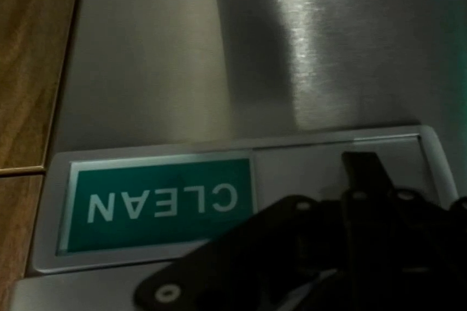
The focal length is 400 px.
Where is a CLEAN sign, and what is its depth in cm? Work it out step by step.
Location: (223, 174)
Endpoints: (67, 209), (253, 195)
Size in the image = sqrt((253 - 67)**2 + (209 - 195)**2) = 187 px
Actual size ~ 7.8 cm
Depth = focal length * actual size / size in the image = 400 * 7.8 / 187 = 16.7 cm
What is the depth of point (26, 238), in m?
0.186
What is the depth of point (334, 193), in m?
0.178
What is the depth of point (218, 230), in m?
0.167
